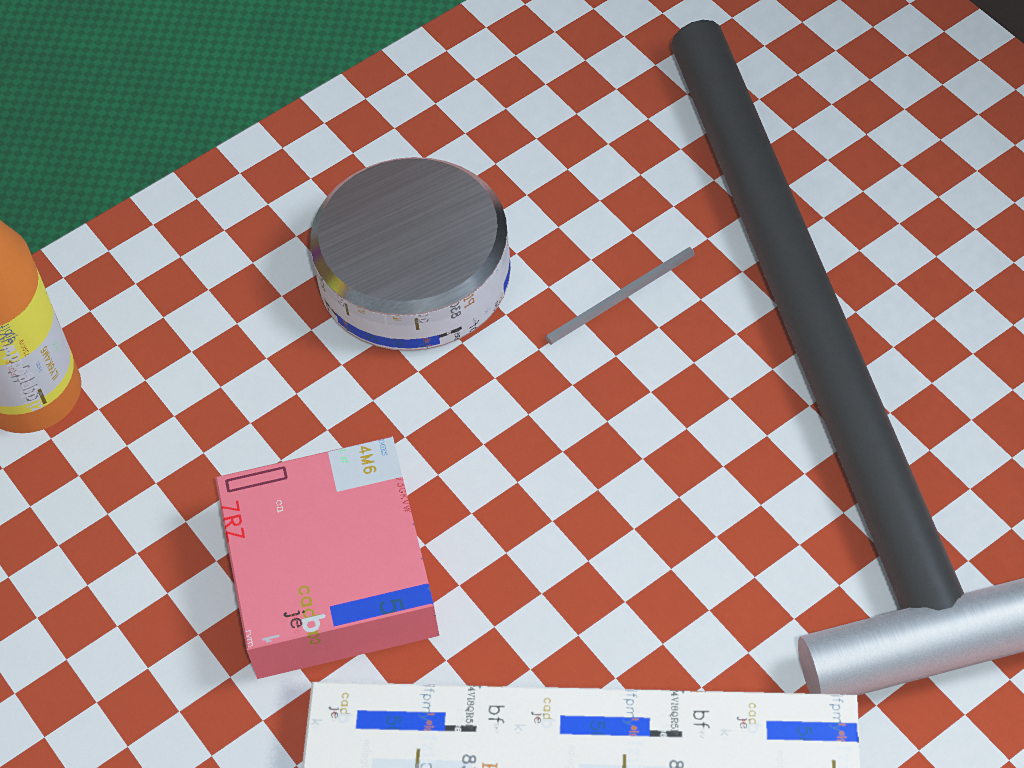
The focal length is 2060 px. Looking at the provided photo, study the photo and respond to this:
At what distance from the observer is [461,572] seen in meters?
0.83

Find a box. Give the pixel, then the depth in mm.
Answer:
(325,558), 805 mm

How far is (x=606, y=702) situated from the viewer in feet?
1.91

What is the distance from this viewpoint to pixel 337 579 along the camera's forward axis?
0.80 metres

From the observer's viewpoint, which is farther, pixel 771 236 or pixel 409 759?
pixel 771 236

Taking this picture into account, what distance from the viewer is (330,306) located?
0.89m

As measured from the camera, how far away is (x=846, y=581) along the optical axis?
32.21 inches

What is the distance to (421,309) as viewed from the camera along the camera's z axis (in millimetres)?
863

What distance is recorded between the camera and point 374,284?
0.87 metres

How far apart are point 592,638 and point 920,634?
0.13 metres

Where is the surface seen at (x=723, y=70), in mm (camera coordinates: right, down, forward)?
(96, -142, 936)

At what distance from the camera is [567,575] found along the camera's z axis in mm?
826

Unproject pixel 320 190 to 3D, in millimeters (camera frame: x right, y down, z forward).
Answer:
(-87, -88, 942)

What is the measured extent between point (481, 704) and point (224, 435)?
12.47 inches

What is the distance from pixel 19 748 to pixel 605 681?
228mm

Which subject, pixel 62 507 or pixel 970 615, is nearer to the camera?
pixel 970 615

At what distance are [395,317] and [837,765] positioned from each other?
354 mm

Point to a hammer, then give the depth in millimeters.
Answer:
(850, 417), 832 millimeters

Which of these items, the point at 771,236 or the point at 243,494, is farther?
the point at 771,236
